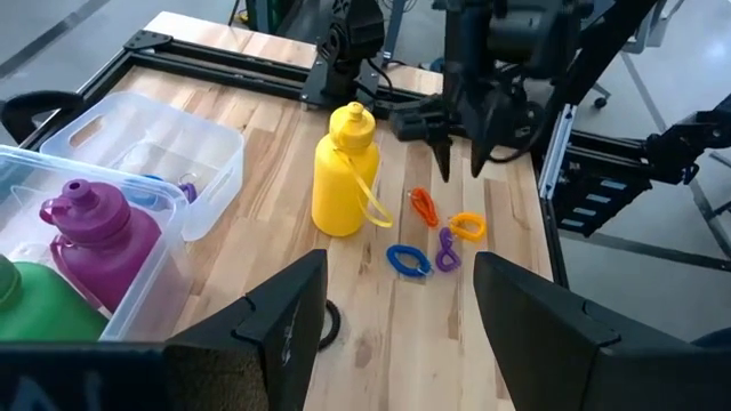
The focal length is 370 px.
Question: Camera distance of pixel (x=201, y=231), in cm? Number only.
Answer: 45.9

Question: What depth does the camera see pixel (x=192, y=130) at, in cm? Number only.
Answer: 52.2

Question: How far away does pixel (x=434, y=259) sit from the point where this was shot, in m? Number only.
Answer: 0.505

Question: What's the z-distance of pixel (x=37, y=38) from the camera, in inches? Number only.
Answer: 75.8

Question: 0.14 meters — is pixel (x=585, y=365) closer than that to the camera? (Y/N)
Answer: Y

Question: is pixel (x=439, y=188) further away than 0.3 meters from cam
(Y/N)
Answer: Y

